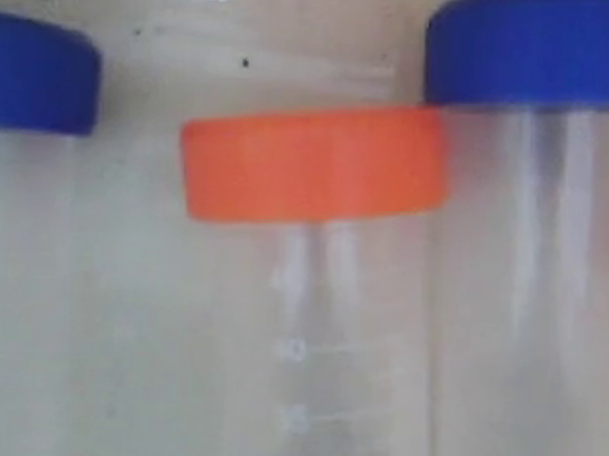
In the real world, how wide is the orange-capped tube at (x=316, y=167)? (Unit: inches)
Roughly 0.5 in
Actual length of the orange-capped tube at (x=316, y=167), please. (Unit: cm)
Roughly 3.5 cm
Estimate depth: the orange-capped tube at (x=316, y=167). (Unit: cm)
Roughly 11.6 cm
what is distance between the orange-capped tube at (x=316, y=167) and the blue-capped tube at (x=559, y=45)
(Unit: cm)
Roughly 3.1 cm
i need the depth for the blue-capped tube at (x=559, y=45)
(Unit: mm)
Roughly 111 mm
